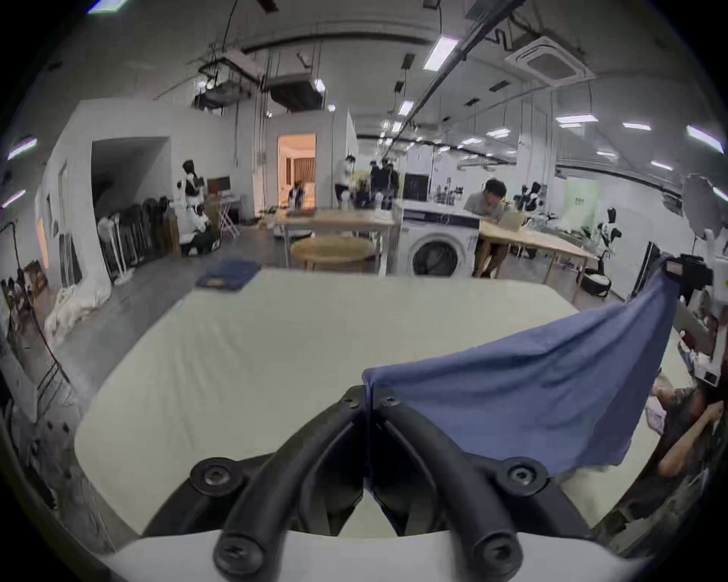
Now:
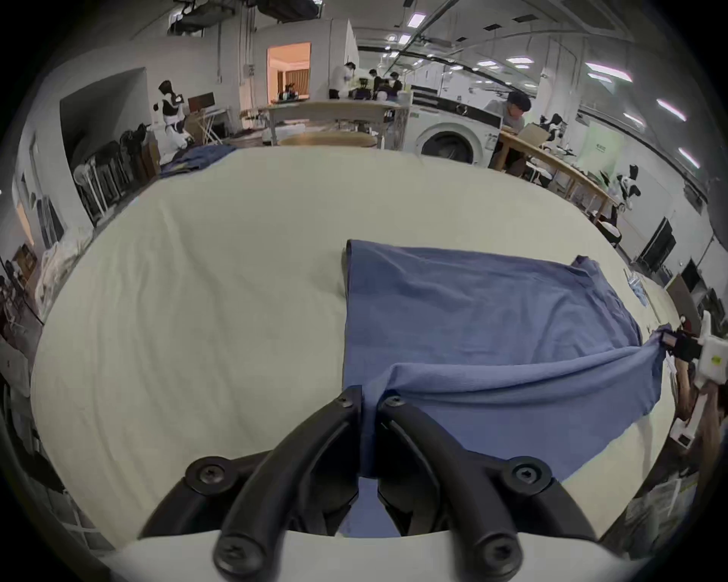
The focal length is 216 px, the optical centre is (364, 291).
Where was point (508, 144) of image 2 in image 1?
[488, 240]
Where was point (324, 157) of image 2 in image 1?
[335, 291]
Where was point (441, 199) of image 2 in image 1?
[420, 332]
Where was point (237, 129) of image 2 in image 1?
[250, 217]
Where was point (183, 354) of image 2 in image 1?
[268, 444]
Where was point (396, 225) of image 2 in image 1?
[386, 363]
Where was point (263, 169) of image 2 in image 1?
[290, 304]
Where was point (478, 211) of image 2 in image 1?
[447, 337]
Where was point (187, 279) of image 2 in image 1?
[259, 399]
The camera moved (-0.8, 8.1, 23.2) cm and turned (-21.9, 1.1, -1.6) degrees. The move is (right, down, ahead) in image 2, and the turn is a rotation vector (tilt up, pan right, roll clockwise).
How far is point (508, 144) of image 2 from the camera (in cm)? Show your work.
Match in image 1: (488, 240)
Lens distortion: too large to triangulate
Depth by eye ~ 97.9 cm
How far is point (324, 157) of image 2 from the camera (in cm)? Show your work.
Match in image 1: (335, 291)
Lens distortion: too large to triangulate
Depth by eye ~ 56.9 cm
